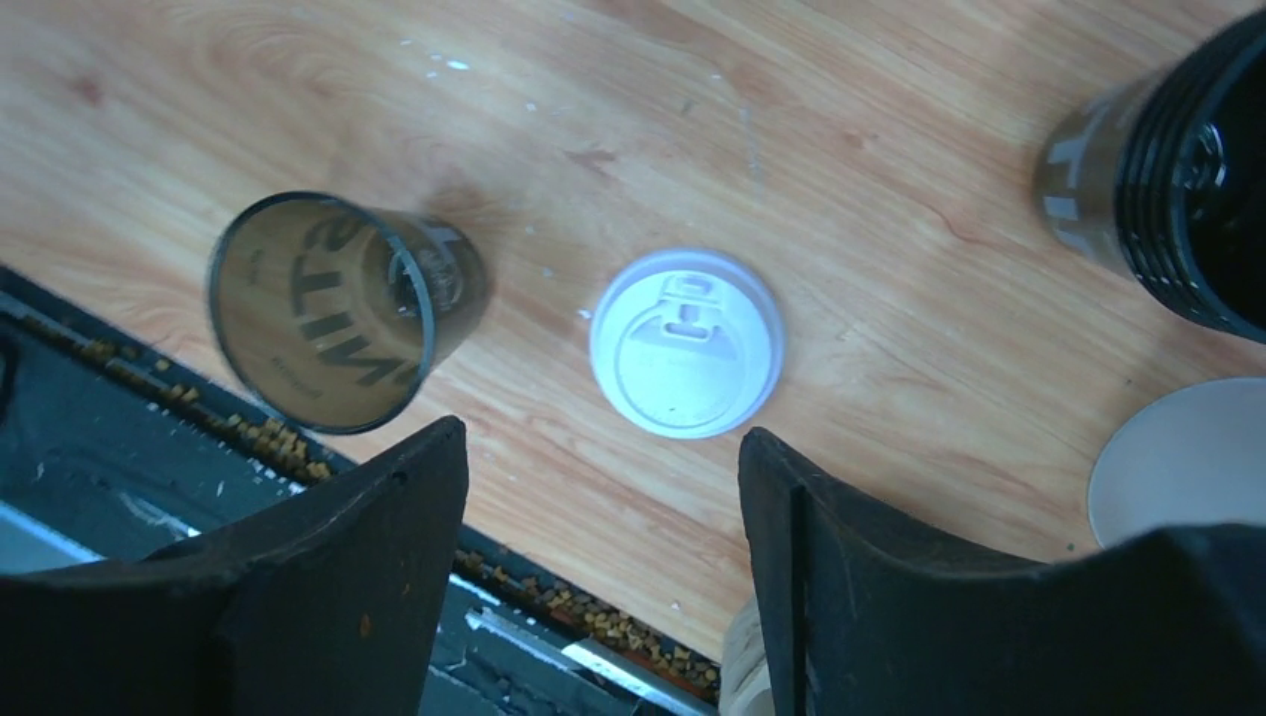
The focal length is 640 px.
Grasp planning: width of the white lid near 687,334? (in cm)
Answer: 8.7 cm
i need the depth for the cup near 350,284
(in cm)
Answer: 27.7 cm
